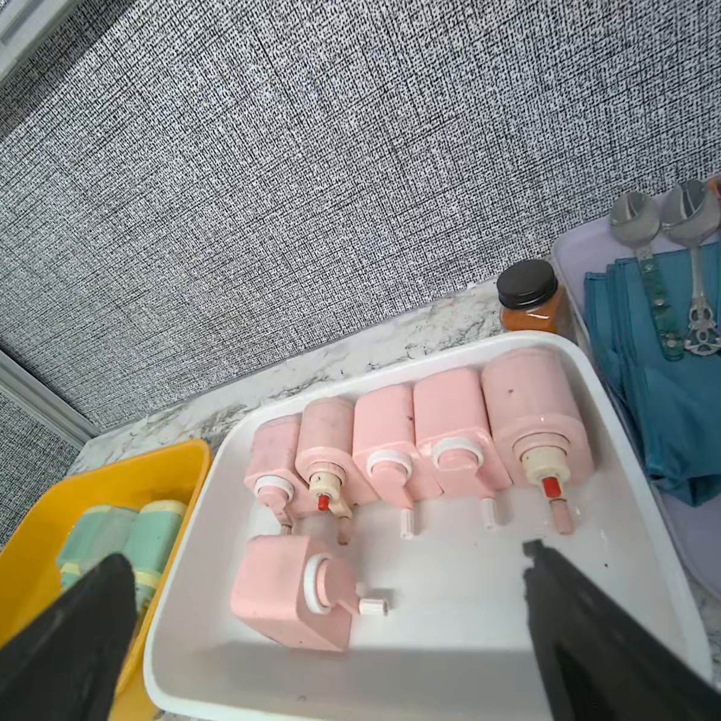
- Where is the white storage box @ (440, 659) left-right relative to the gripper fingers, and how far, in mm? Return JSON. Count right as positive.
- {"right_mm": 75}
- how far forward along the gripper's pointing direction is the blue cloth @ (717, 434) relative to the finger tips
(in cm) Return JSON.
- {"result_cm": 13.8}
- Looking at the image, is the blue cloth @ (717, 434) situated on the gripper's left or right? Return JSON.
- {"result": "right"}
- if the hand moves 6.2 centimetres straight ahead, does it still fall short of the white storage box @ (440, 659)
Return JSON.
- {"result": true}
